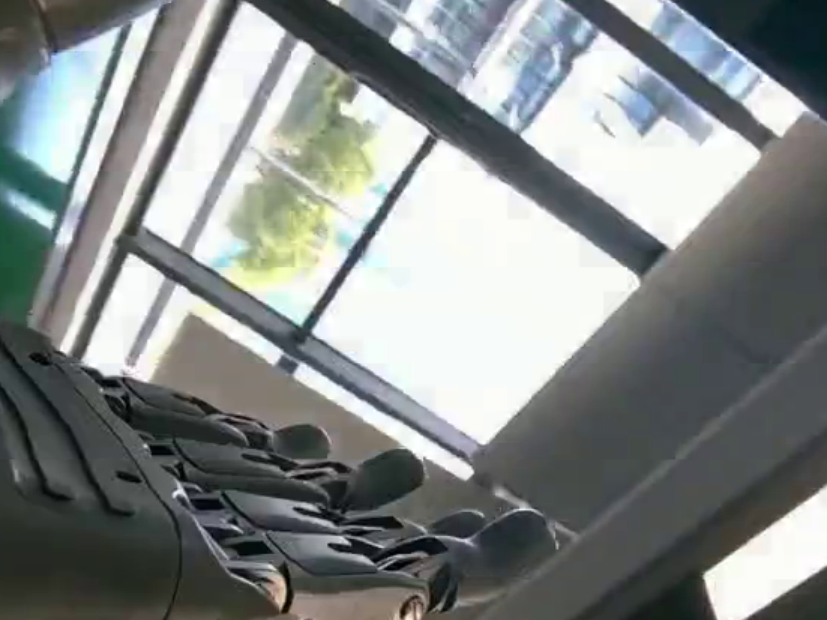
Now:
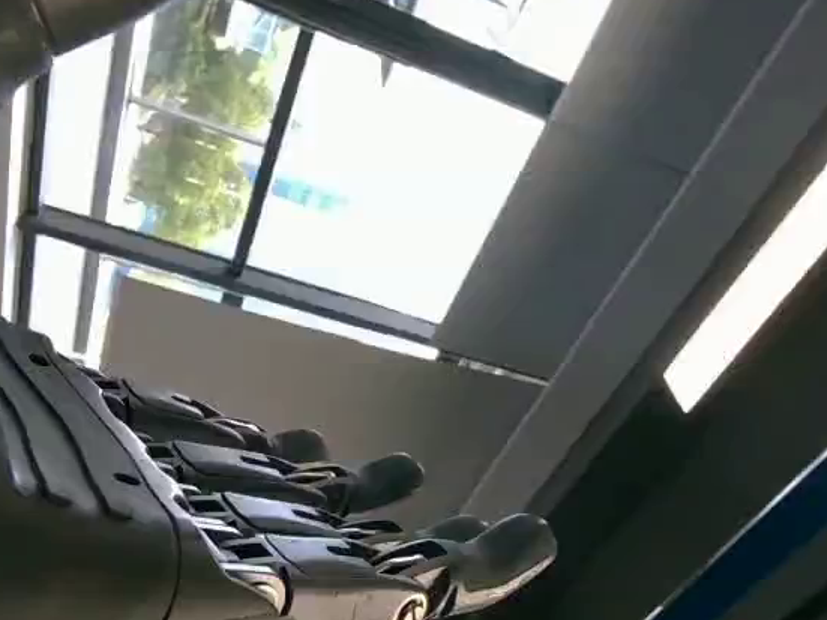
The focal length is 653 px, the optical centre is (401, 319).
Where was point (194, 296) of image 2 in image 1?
[250, 350]
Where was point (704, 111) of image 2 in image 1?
[806, 311]
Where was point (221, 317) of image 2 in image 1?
[272, 379]
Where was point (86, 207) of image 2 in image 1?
[179, 239]
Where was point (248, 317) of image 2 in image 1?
[297, 386]
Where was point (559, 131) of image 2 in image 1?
[653, 290]
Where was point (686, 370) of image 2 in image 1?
[729, 589]
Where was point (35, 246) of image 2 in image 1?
[123, 265]
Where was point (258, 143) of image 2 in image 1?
[356, 219]
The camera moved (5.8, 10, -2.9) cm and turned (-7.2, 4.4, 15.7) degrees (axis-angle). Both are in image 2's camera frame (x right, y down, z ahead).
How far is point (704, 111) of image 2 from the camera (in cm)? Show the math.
In image 1: (806, 311)
Lens distortion: small
Without the rotation = (806, 311) rotated by (7.2, -4.4, -15.7) degrees = (720, 131)
Shift in y = 131 − 111 = 20 px
Pixels from centre = 131 − 319 = -188 px
Depth = (focal length × move down − pixels from centre × move ahead) ÷ shift = (653 × 10 − (-188) × (-2.9)) ÷ 20 = (6530 − 545.2) ÷ 20 = 5984.8 ÷ 20 = 299.2 cm
